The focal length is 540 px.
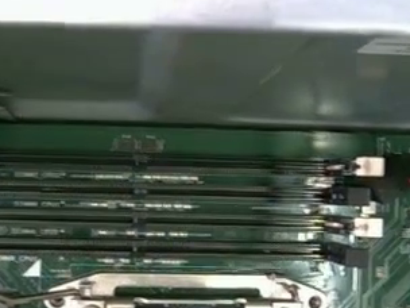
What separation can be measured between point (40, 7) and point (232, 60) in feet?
0.206

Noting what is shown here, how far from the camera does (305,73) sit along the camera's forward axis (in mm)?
118

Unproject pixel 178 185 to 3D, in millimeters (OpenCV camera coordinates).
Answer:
(-10, 12, 193)

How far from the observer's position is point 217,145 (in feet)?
0.644

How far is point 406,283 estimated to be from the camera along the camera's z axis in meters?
0.204

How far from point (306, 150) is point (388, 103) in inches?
1.94

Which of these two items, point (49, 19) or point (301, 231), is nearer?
point (49, 19)

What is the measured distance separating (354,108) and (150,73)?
0.069 metres

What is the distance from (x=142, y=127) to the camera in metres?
0.193

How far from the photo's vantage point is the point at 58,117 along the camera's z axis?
18.7 centimetres

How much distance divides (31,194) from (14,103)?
34 millimetres

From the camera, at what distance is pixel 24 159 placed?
7.31 inches

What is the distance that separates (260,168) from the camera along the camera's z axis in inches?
7.76

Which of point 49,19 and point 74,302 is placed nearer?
point 49,19

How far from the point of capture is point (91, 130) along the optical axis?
0.190 metres

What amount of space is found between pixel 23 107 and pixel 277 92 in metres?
0.087

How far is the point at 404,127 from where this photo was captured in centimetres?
20.0

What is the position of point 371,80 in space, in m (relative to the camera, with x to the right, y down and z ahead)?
(0.037, -0.016, 0.125)

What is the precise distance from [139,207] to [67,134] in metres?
0.037

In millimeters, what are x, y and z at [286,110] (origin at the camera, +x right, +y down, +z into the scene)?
(24, -13, 166)

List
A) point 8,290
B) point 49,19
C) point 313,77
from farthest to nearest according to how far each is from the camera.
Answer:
point 8,290 > point 313,77 > point 49,19

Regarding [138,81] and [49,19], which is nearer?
[49,19]

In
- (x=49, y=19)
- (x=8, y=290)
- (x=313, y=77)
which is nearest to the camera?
(x=49, y=19)
